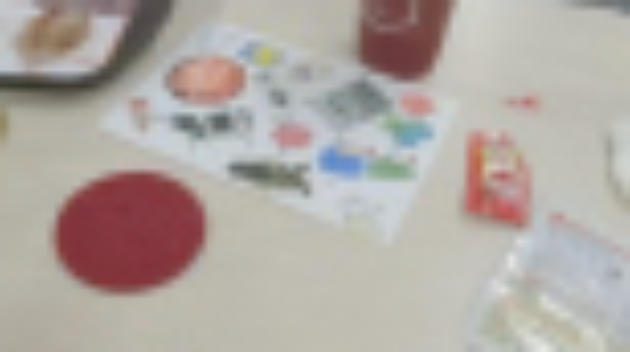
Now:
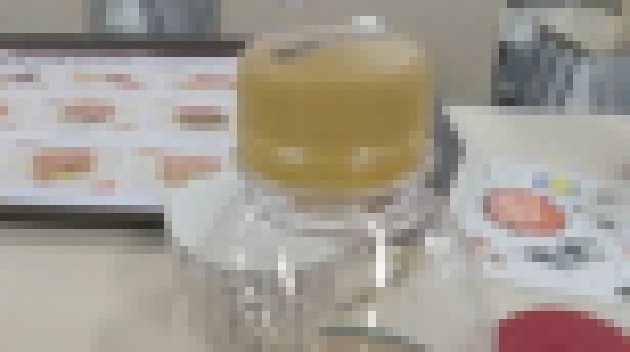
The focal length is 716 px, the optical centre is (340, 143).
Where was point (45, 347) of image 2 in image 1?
out of view
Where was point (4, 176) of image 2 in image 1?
out of view
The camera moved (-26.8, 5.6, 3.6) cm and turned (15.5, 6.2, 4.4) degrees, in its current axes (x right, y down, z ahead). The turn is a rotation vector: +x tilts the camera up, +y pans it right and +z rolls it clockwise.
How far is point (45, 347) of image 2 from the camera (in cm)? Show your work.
Same point in image 1: out of view, so can't triangulate
Estimated depth ≈ 30.2 cm
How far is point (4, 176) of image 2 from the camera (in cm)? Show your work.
Same point in image 1: out of view, so can't triangulate
Estimated depth ≈ 42.3 cm
